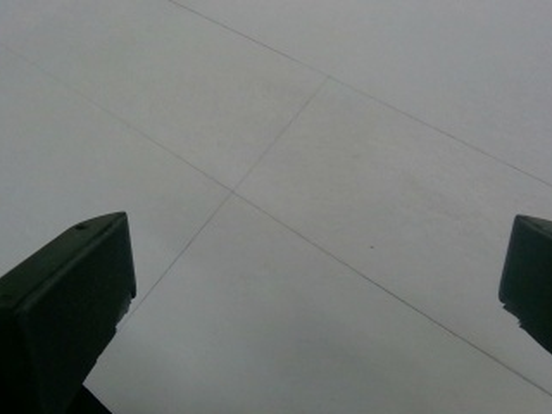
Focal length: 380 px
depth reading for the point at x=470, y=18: 237 millimetres.
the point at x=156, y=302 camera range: 176 millimetres.
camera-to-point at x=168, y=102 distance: 223 millimetres.
